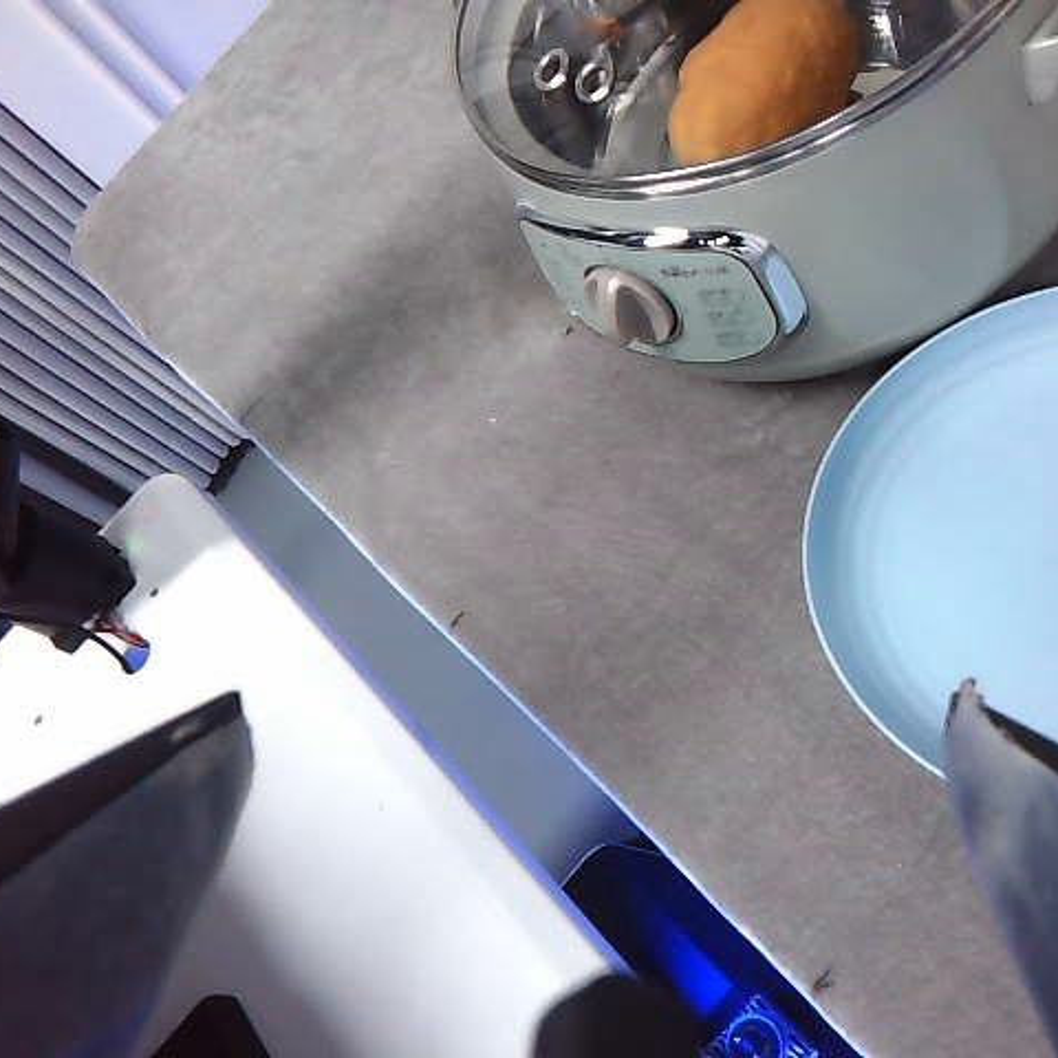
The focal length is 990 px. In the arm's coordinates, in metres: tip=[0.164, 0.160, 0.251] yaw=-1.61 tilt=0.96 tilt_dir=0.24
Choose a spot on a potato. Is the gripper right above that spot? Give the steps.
Potato: pixel (759, 76)
Going straight down, the gripper lands at: (869, 959)
Offset right in the image ≈ 0.014 m (measured in the arm's xy plane; from this camera angle, the point appears left of the landing spot)
Offset up in the image ≈ 0.295 m
Image right, in the arm's axes = (cos(yaw), sin(yaw)) = (cos(-1.61), sin(-1.61)) = (-0.039, -0.999)
Image up, in the arm's axes = (-sin(yaw), cos(yaw)) = (0.999, -0.039)
Move = offset right * image right + offset up * image up = 0.014 * (-0.039, -0.999) + 0.295 * (0.999, -0.039) = (0.294, -0.025) m
Goal = tip + move = (0.164, 0.160) + (0.294, -0.025) = (0.458, 0.135) m
Distance to move = sqrt(0.294^2 + (-0.025)^2) = 0.295 m
Lined up (within 0.02 m)? 0.295 >= 0.02, so no
